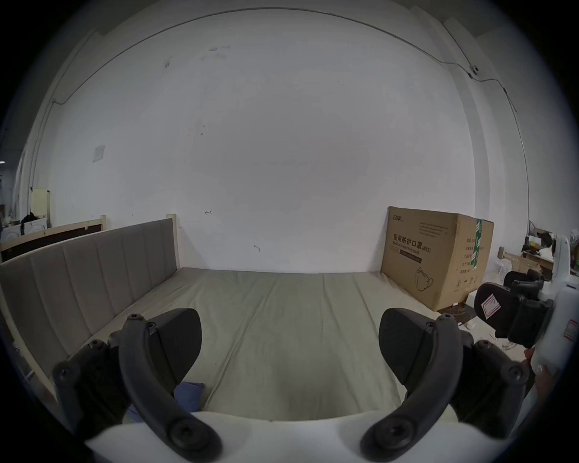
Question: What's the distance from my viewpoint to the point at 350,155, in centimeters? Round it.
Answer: 104 centimeters.

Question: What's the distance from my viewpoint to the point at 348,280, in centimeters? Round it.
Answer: 102 centimeters.

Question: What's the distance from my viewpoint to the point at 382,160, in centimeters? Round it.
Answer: 105 centimeters.

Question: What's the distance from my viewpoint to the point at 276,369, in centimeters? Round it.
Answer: 39 centimeters.

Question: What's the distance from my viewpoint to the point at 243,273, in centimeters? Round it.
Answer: 108 centimeters.

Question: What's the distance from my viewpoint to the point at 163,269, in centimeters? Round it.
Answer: 85 centimeters.

